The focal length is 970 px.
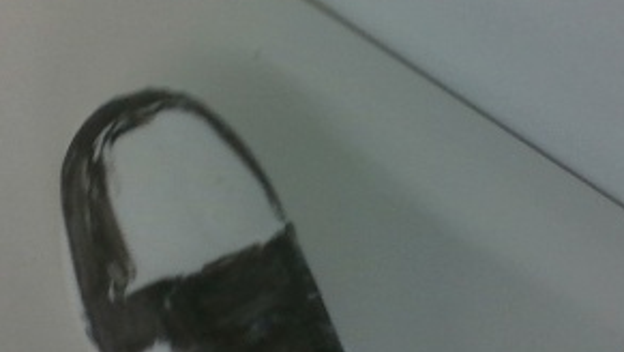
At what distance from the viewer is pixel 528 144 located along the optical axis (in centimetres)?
30.2

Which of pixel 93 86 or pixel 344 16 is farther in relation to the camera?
pixel 344 16

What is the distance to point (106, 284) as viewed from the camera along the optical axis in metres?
0.223

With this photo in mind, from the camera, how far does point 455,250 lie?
0.930 feet

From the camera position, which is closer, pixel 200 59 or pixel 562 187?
pixel 200 59

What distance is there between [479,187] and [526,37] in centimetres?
5.2

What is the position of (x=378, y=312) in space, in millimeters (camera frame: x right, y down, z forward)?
(19, 38, 272)

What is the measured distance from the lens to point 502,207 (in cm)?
29.1

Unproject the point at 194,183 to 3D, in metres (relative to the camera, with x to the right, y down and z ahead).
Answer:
(-0.027, 0.002, 0.224)

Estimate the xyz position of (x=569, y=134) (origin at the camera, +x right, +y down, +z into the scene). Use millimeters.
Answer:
(77, -13, 291)

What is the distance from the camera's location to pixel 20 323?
0.240 m

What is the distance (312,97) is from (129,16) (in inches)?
2.16

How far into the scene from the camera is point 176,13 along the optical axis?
0.266m

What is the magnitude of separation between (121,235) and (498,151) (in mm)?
125

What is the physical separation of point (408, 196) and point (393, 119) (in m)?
0.023

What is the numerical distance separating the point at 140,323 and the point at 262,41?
0.093 m

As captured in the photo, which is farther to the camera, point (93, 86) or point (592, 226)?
point (592, 226)

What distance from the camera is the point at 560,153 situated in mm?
300

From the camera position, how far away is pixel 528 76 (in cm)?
27.4

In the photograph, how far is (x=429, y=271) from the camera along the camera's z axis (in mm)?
280
